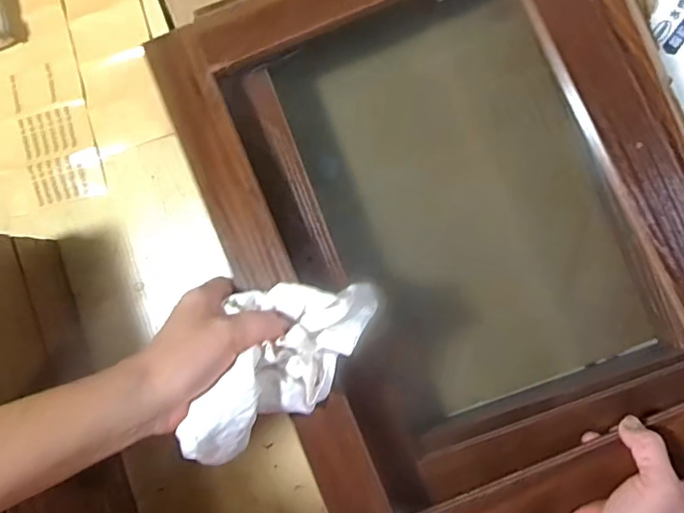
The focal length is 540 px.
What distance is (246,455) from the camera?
53.4cm

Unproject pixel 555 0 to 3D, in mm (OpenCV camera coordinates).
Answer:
(175, -210, 440)

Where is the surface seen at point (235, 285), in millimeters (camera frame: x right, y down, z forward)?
(-83, 23, 421)

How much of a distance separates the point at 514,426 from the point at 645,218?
199mm

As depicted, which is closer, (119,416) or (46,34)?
(119,416)

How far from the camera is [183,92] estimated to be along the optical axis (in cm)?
43.4

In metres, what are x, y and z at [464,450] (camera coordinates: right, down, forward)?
(0.104, 0.165, 0.455)

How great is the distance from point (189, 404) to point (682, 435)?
354 mm

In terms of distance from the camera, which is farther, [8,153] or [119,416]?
[8,153]

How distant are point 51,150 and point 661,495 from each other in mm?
611

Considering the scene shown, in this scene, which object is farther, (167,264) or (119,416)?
(167,264)

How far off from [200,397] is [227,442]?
0.039 metres

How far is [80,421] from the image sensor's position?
309 millimetres

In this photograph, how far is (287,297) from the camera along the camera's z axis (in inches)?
15.39

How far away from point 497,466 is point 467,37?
392 mm

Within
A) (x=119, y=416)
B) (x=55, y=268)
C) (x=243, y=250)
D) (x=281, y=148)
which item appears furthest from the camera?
(x=55, y=268)

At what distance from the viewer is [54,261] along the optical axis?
543mm

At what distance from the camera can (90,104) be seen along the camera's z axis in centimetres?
55.5

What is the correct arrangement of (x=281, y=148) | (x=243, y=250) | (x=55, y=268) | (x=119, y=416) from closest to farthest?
(x=119, y=416) → (x=243, y=250) → (x=281, y=148) → (x=55, y=268)

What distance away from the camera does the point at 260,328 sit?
1.225 ft

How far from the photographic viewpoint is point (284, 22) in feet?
1.471

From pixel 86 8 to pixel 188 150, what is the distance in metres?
0.258

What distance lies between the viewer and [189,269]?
55.1 cm
